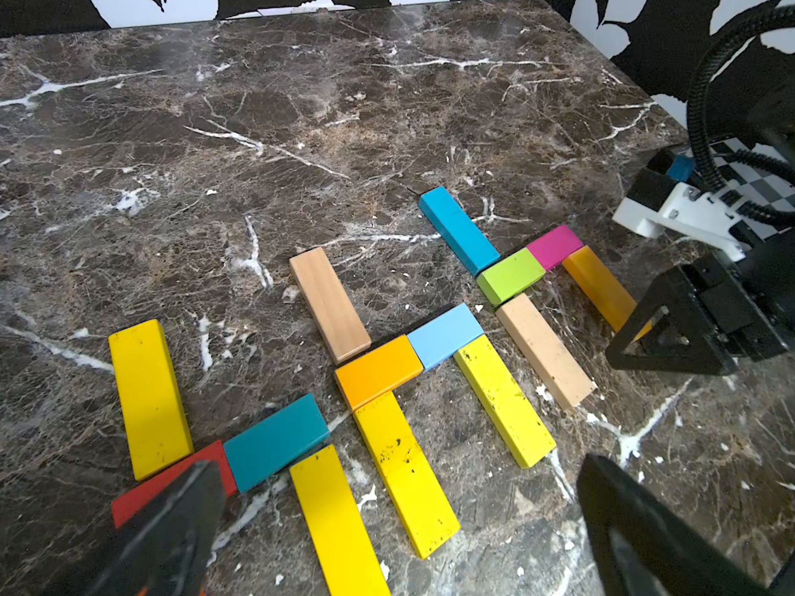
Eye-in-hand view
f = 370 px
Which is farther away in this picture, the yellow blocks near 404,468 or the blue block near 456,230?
the blue block
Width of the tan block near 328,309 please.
~3.0 centimetres
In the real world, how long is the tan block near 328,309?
~9.1 centimetres
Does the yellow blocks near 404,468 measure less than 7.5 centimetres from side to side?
yep
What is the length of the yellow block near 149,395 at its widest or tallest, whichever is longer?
~9.0 centimetres
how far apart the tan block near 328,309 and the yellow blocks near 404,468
~11.8 centimetres
